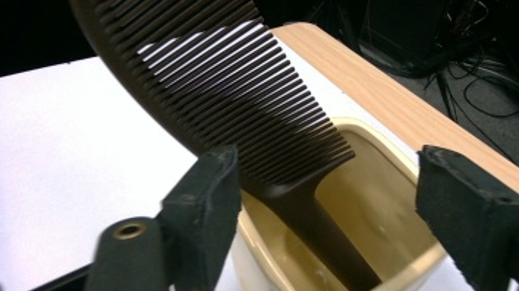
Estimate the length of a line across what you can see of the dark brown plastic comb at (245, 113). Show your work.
Real size ≈ 4.4 cm
Edges: (190, 150), (298, 78)
Size in the image = √((298 − 190)² + (150 − 78)²) = 130 px
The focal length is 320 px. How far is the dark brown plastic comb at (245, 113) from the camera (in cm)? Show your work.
Depth = focal length × real size / size in the image = 320 × 4.4 / 130 = 10.8 cm
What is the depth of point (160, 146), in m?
0.29
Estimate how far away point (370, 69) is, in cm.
43.6
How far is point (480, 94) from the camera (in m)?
1.49
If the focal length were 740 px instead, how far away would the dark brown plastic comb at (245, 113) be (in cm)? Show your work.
Depth = focal length × real size / size in the image = 740 × 4.4 / 130 = 25.0 cm
